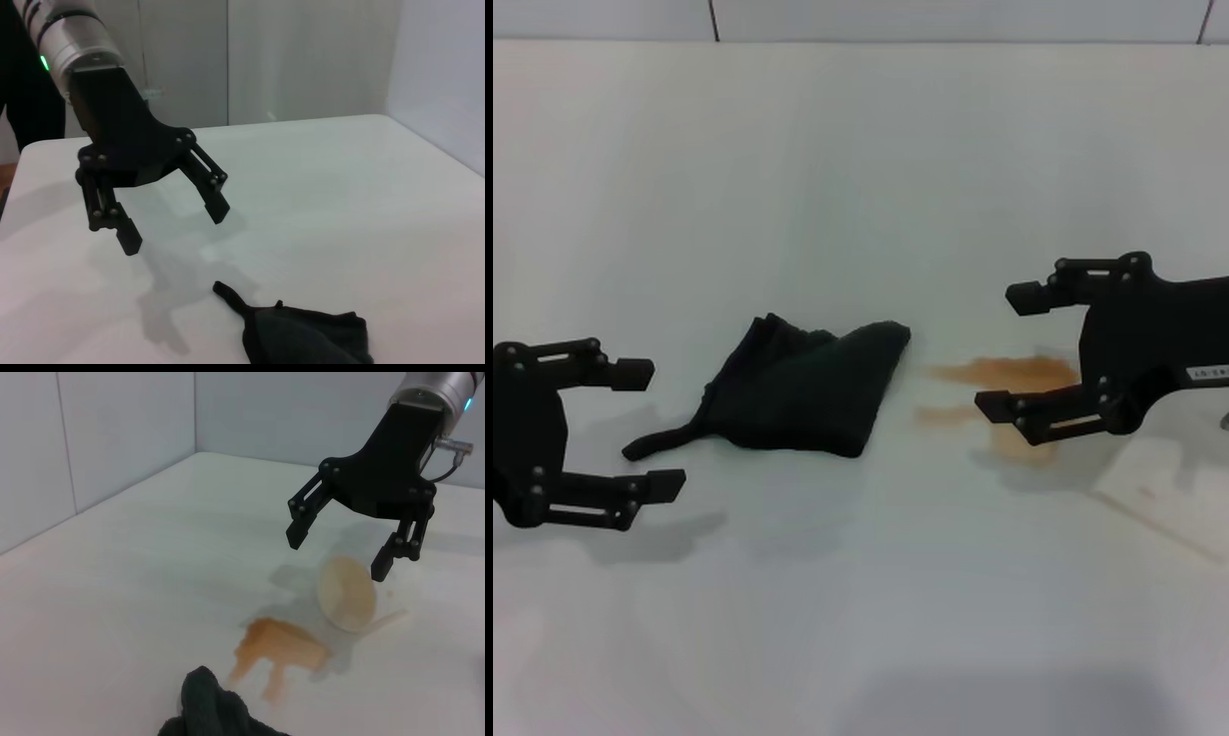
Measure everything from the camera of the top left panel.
Can you measure the point at (x=196, y=294) to the rag at (x=302, y=337)?
11 cm
Find the distance between the point at (x=171, y=260) and the camera.
44 cm
Next: the point at (x=213, y=296) or the rag at (x=302, y=337), which is closer to the camera?
the rag at (x=302, y=337)
The point at (x=196, y=294): more than 58 cm from the lens or not?
no
Roughly how far is the point at (x=171, y=260) from the point at (x=220, y=68) in the actual scene?
170 cm
camera to the point at (x=438, y=255) distance pls
46 cm
